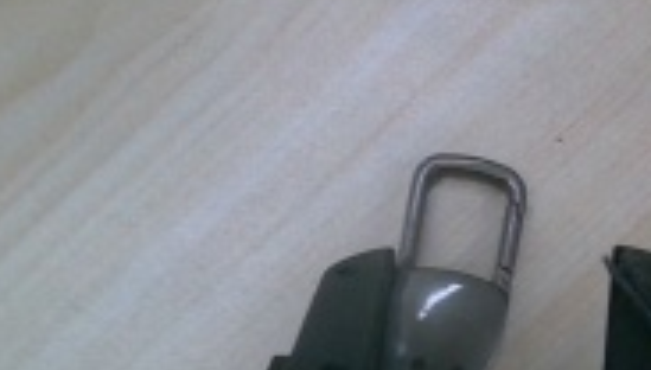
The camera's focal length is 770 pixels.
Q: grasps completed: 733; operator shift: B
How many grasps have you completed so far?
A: 733 grasps
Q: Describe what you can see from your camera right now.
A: I see a pale, wood-grained surface with a metal loop attached to a shiny grey body near the bottom of the view. Dark parts, probably my gripper's fingers, are at the bottom and at the right edge. The rest of the surface looks mostly empty.
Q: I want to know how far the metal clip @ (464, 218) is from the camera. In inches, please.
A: About 5.6 in.
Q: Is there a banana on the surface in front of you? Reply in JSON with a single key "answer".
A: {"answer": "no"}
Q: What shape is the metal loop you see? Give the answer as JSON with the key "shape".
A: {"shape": "rounded rectangle"}
